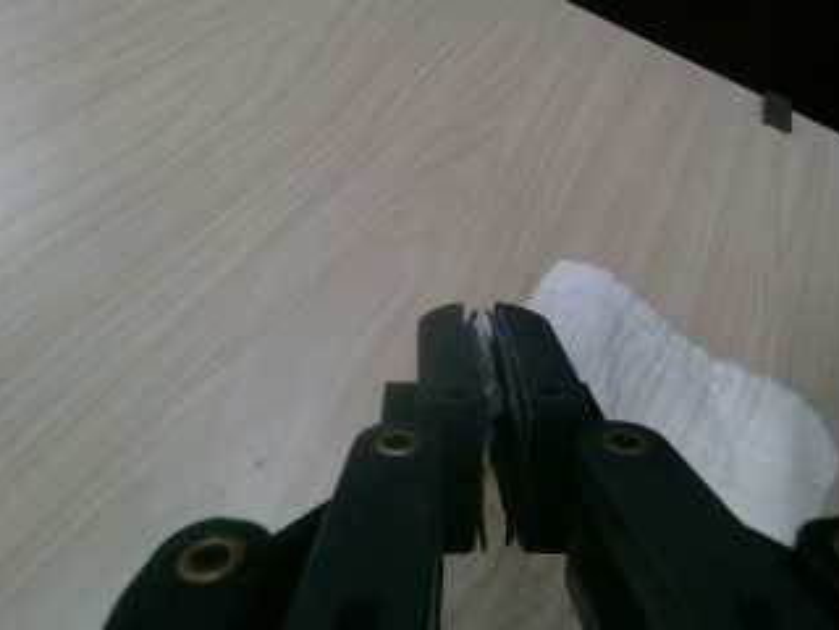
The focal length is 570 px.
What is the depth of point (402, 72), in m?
0.336
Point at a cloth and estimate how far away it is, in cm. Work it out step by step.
Pixel: (735, 421)
Edges: (541, 282), (821, 498)
Size in pixels = √((821 - 541)² + (498 - 282)²) = 354 px
Real size ≈ 14.3 cm
Distance from the camera = focal length · real size / size in pixels = 570 · 14.3 / 354 = 23.0 cm
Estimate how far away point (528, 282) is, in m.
0.263
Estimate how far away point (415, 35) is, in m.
0.361
